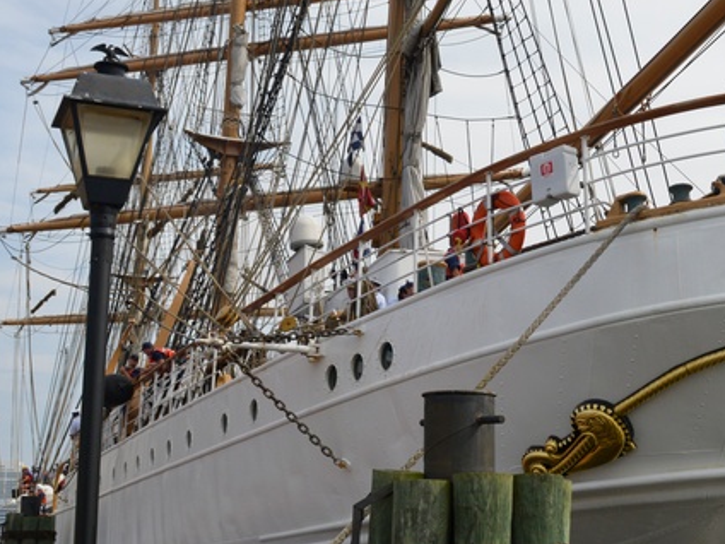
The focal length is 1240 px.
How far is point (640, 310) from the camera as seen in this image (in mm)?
7326

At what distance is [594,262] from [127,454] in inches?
437

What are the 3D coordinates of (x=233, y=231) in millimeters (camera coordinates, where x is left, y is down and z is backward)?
(1615, -510, -16132)

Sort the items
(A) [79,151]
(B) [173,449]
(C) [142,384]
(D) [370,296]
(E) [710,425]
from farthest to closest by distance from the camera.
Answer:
(C) [142,384]
(B) [173,449]
(D) [370,296]
(E) [710,425]
(A) [79,151]

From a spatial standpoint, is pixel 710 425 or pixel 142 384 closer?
pixel 710 425

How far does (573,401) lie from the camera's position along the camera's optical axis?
7.73 meters

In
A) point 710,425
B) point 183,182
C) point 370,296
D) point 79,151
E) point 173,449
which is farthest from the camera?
point 183,182

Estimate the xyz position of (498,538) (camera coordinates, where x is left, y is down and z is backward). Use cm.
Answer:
(-60, 117, -541)

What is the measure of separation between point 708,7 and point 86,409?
618 centimetres

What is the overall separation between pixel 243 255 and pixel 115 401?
21168mm

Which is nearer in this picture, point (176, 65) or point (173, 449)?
point (173, 449)

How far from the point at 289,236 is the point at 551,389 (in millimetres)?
6661

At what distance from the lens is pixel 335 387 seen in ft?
32.4

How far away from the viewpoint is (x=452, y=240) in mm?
9499

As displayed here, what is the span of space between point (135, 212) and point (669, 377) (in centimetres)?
2176

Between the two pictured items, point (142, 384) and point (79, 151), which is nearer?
point (79, 151)

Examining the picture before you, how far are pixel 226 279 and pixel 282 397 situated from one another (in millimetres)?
6631

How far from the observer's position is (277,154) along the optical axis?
24484mm

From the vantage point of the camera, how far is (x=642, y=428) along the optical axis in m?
7.47

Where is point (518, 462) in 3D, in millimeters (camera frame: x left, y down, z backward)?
(-1034, 1262, -8138)

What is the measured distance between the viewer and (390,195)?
13.8 m

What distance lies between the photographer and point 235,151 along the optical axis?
24.6m

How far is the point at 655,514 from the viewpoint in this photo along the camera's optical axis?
7619mm
